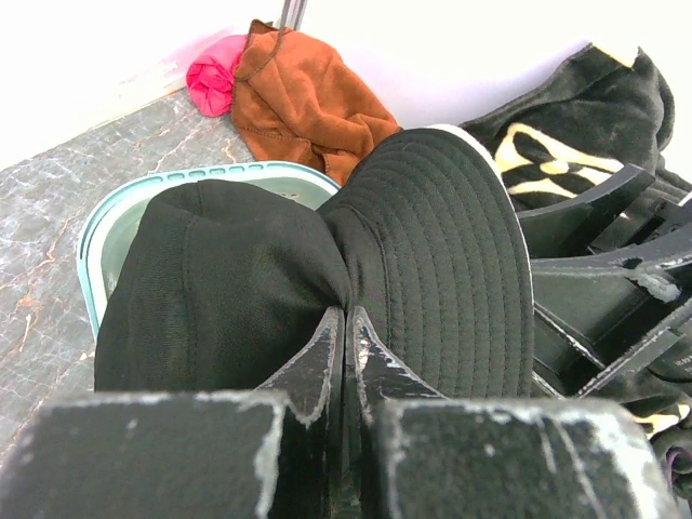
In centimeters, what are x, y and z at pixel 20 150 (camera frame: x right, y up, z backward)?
(-34.3, 11.1, -43.0)

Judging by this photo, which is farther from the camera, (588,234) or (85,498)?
(588,234)

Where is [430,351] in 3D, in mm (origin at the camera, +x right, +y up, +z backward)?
(29, -34, -155)

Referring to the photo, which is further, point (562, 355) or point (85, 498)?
point (562, 355)

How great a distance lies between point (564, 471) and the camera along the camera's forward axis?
0.098ft

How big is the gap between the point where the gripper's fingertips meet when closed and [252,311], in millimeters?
33

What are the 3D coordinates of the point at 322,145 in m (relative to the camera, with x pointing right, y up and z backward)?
(-0.038, 0.145, -0.540)

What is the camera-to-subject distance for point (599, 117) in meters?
0.41

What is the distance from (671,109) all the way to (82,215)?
0.62 m

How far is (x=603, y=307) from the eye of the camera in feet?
0.59

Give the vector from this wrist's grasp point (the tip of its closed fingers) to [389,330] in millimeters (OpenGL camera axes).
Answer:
(16, -7, -4)

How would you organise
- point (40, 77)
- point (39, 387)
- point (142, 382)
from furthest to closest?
1. point (40, 77)
2. point (39, 387)
3. point (142, 382)

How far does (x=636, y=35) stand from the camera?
16.68 inches

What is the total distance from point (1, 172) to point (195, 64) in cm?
23.2

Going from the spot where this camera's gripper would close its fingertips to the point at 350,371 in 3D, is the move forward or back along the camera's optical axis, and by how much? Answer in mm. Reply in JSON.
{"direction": "back", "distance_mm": 59}

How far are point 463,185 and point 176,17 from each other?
0.47m

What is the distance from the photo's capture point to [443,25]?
529 millimetres

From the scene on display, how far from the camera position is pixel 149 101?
20.45 inches

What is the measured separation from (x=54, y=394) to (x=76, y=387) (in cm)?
1.6

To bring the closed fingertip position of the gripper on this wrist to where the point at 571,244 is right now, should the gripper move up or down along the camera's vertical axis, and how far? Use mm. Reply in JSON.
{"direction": "up", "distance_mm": 27}

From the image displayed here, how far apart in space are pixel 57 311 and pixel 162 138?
0.23 meters

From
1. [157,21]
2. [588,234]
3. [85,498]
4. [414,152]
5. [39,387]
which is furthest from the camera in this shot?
[157,21]

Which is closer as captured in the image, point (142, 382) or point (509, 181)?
point (142, 382)

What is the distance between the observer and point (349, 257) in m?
0.16

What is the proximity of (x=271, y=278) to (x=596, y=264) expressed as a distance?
13.0cm

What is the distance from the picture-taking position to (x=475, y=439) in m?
0.03

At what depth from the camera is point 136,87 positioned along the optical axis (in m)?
0.51
